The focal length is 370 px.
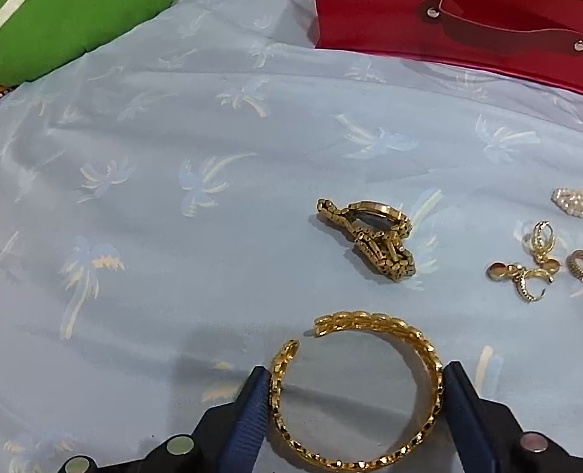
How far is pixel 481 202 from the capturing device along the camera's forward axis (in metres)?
0.170

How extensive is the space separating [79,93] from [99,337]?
0.963 feet

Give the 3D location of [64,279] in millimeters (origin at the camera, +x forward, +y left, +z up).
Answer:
(166, 118, -19)

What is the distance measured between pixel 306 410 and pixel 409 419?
3.5 centimetres

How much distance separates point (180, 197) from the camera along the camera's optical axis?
192 mm

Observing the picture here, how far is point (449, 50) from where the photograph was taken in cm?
26.9

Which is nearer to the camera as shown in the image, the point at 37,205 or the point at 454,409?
the point at 454,409

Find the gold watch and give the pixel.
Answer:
(373, 239)

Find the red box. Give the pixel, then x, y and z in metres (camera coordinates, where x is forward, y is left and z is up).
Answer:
[476, 26], at (0.215, -0.124, 0.156)

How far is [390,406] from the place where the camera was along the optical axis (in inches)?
4.49

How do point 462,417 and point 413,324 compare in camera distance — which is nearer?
point 462,417

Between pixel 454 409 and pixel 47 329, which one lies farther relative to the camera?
pixel 47 329

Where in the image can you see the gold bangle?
(354, 396)

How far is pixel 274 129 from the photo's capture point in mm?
224

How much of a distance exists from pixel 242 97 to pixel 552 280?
0.226m

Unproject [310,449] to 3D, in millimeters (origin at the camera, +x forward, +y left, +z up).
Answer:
(108, -4, -69)

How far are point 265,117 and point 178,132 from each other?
0.193 feet

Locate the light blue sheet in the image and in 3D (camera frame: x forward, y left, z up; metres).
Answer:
(112,245), at (0.176, 0.093, -0.002)

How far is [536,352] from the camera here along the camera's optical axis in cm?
11.8

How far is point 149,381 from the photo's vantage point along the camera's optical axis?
0.129m

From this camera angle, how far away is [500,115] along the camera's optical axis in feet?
0.716
